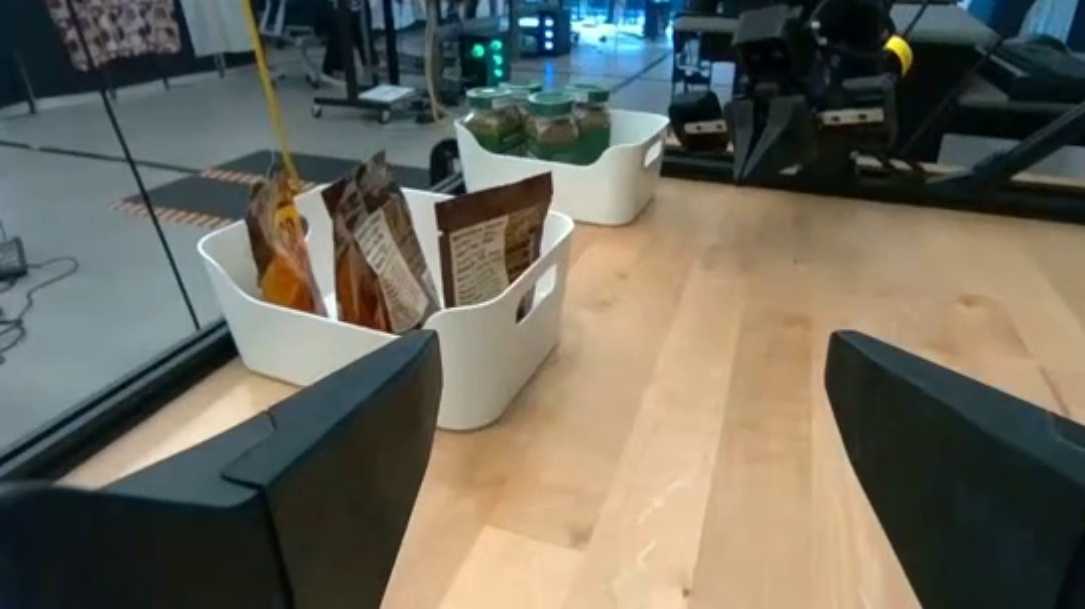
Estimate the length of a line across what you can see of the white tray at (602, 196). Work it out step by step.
True span ≈ 20.2 cm
Opposite edges: (462, 167), (660, 167)
Span in pixels = 660 − 462 = 198 px
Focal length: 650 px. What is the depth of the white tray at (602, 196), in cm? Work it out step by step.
Distance = focal length × true span ÷ span in pixels = 650 × 20.2 ÷ 198 = 66.3 cm
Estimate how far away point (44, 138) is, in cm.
397.7
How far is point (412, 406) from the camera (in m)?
0.09
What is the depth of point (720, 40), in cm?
103.8
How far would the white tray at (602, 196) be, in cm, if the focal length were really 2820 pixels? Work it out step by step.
Distance = focal length × true span ÷ span in pixels = 2820 × 20.2 ÷ 198 = 287.7 cm
